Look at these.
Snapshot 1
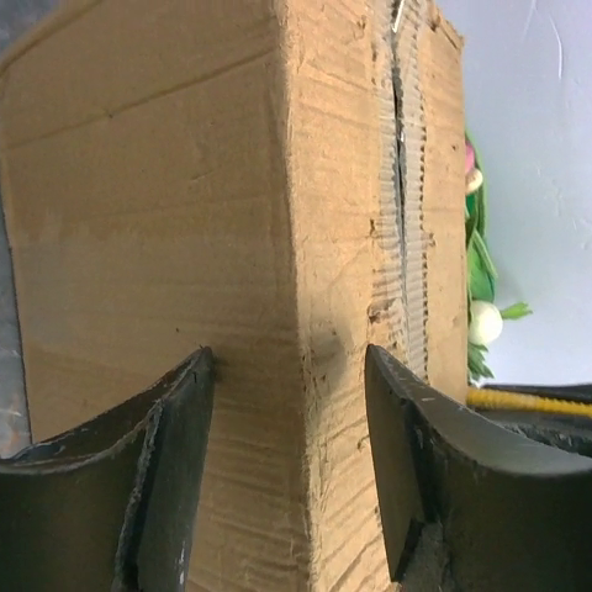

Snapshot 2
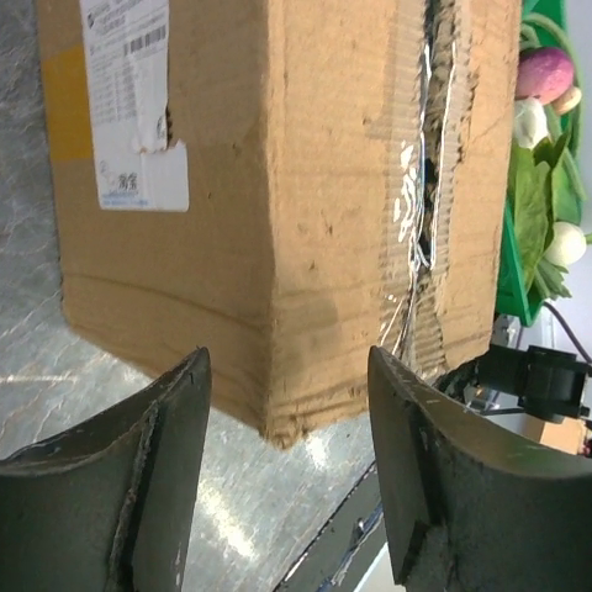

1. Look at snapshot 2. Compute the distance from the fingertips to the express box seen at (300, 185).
5.3 centimeters
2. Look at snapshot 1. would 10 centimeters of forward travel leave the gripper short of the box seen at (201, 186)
no
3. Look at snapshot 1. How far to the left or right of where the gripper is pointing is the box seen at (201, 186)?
left by 2.6 centimeters
